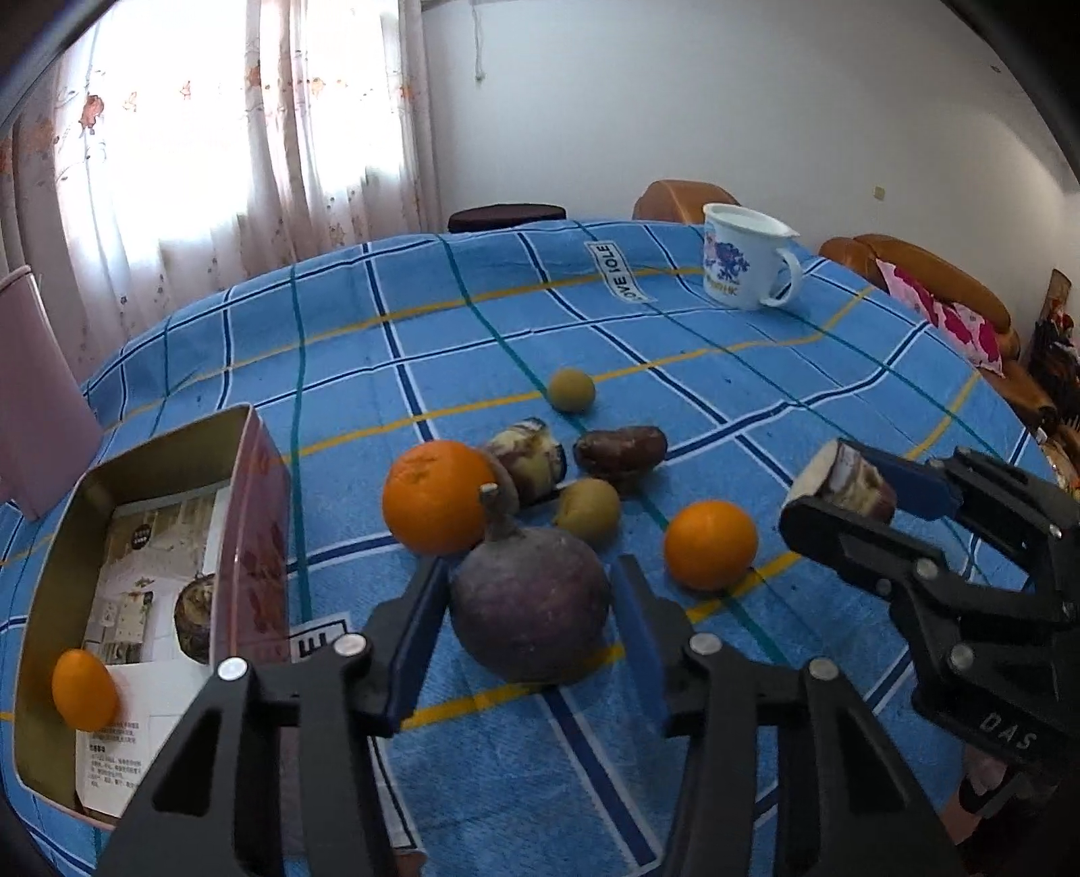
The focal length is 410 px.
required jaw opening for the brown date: 4.0 cm
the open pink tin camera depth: 14.0 cm
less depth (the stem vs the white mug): The stem
